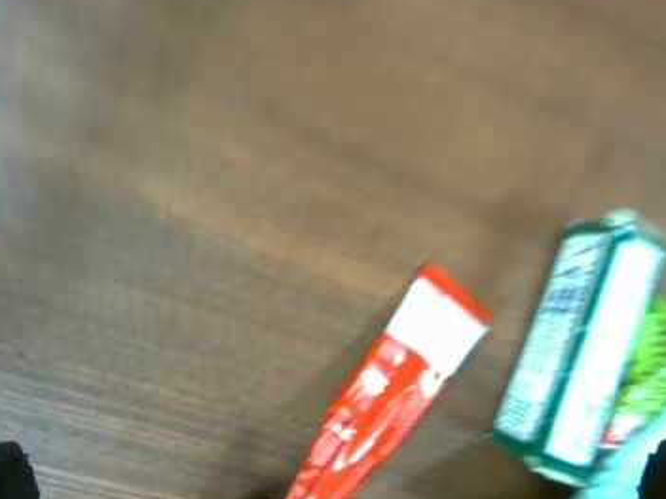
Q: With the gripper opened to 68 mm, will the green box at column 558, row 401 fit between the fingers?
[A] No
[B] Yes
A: B
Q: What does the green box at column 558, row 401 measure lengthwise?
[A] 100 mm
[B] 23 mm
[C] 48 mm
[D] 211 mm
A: A
